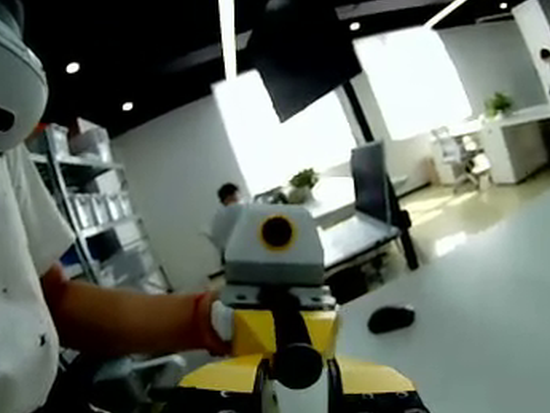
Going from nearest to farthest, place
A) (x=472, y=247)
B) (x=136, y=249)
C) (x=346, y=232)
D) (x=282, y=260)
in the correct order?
(x=282, y=260)
(x=472, y=247)
(x=346, y=232)
(x=136, y=249)

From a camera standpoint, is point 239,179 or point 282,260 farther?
point 239,179

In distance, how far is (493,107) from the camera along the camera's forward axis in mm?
3547

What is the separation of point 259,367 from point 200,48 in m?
3.785

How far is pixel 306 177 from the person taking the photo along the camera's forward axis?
328.2 cm

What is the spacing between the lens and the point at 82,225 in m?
1.882

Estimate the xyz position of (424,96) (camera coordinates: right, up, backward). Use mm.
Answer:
(2262, 1667, -4590)

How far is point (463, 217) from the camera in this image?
3.081m

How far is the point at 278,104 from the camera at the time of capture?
1202mm

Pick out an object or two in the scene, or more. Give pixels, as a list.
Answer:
- dark grey rubber stopper (297,365)

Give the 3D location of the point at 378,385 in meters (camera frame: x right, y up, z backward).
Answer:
(0.029, -0.050, -0.083)

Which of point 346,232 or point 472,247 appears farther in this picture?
point 346,232

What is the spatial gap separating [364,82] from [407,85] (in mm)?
686

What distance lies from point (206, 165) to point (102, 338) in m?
4.098

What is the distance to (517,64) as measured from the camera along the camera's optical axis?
4.520 m

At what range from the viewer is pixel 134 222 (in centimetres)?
326.2

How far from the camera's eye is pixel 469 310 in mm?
548

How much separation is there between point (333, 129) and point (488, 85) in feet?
9.520
